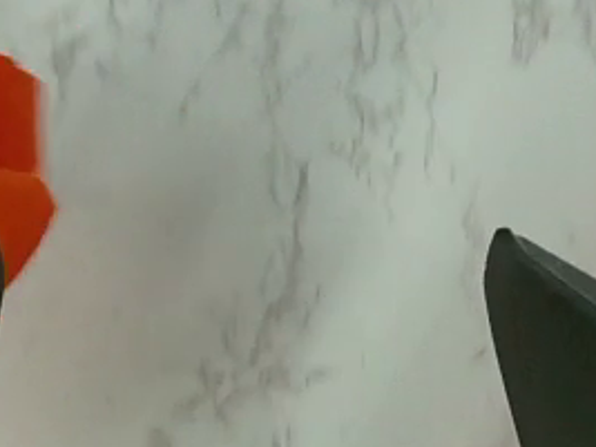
[request] please estimate depth for point (264, 378)
Give it in inches. Roughly is fine. Answer in JSON.
[reply] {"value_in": 18}
[request] From the camera, how far is point (458, 61) in inches? Roughly is fine. Answer in JSON.
[reply] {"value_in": 20}
[request] How far does the camera sit from point (239, 72) in inches? Roughly is fine. Answer in JSON.
[reply] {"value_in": 19}
[request] What's the straight distance from point (239, 72) over to point (74, 132) in inches? Roughly is fine. Answer in JSON.
[reply] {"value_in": 4}
[request] Next, the distance between point (458, 61) and point (257, 385). Give it in inches. Roughly is fine. Answer in JSON.
[reply] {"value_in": 9}
[request] Checking: how far is point (74, 132) from my camera right now in inches? Roughly is fine. Answer in JSON.
[reply] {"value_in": 18}
[request] Is point (257, 385) nearer than 40 inches to the camera or not? Answer in JSON.
[reply] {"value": true}
